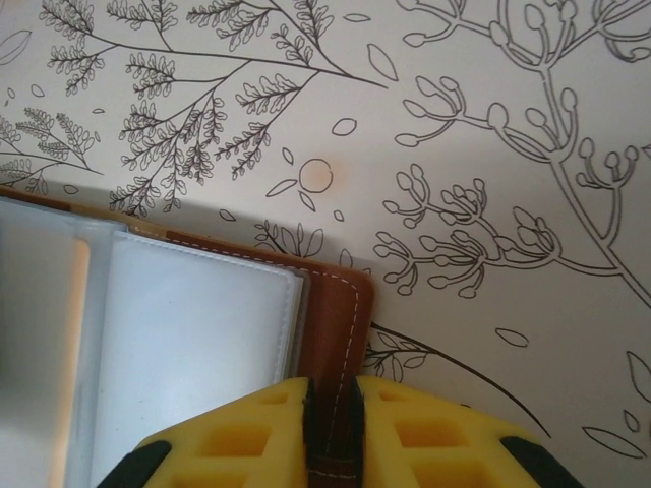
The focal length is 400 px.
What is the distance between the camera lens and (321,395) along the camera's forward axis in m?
0.096

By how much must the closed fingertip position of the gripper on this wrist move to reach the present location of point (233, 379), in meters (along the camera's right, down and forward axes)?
(-0.025, -0.002, 0.004)

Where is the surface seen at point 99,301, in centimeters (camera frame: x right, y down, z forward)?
(-6.1, 1.5, 10.5)

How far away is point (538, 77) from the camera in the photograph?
0.272 ft

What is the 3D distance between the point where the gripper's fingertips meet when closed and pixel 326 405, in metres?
0.005

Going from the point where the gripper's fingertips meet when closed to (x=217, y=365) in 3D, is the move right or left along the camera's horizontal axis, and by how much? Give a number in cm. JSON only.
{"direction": "left", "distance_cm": 2.9}

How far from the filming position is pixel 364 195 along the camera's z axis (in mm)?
96

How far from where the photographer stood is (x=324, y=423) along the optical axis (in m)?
0.097

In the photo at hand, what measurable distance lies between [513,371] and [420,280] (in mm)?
28

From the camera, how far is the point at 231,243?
109 mm

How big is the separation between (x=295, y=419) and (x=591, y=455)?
0.063 meters

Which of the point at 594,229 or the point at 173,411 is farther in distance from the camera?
the point at 173,411

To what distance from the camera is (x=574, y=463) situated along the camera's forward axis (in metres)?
0.082

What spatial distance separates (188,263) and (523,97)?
0.085 m

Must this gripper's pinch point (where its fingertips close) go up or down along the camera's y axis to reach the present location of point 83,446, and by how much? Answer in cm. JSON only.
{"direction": "down", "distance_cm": 2.3}

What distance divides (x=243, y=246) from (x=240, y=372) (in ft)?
0.106

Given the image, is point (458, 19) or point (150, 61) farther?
point (150, 61)

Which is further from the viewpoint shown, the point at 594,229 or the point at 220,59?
the point at 220,59

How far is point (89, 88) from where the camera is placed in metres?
0.126

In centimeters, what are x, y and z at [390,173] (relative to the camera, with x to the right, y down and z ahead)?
(1.5, -1.7, 9.4)

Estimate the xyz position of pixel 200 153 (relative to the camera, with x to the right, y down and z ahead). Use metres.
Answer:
(-0.036, -0.026, 0.112)

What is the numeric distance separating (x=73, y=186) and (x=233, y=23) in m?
0.074

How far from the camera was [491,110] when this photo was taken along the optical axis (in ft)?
0.282

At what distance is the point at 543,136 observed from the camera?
3.26 inches
